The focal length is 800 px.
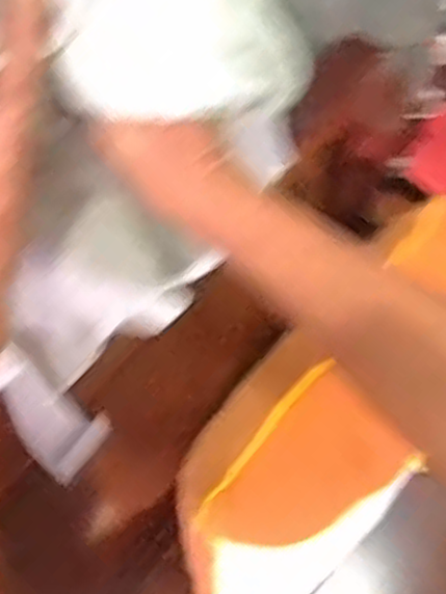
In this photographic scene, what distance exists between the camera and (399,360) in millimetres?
352

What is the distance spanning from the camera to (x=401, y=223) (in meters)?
0.832

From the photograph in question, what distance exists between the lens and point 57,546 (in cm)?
92.4

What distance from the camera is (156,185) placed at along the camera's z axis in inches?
14.11

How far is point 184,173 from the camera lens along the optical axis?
35.2cm

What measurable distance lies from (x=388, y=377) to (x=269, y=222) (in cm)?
8.4

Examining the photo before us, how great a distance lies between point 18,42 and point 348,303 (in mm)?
175

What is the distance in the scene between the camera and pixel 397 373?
353mm

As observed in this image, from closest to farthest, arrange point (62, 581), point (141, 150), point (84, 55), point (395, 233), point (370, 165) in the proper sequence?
point (141, 150) < point (84, 55) < point (395, 233) < point (62, 581) < point (370, 165)

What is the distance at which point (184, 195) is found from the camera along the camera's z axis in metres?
0.357

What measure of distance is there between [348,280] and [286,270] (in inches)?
1.06

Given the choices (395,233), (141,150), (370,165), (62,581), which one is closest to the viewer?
(141,150)

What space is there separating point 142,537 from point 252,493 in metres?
0.161

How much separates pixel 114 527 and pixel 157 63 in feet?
2.221

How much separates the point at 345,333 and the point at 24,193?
152mm

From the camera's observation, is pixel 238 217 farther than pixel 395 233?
No

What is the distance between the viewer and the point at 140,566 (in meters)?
0.937

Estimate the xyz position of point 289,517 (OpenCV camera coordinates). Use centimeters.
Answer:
(8.3, 27.9, 103.0)

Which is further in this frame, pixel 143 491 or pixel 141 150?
pixel 143 491

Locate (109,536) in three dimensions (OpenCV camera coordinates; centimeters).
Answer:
(-13.3, 28.2, 93.6)

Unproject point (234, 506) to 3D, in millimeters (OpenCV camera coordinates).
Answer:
(13, 265, 1025)

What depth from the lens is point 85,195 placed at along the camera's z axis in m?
0.433
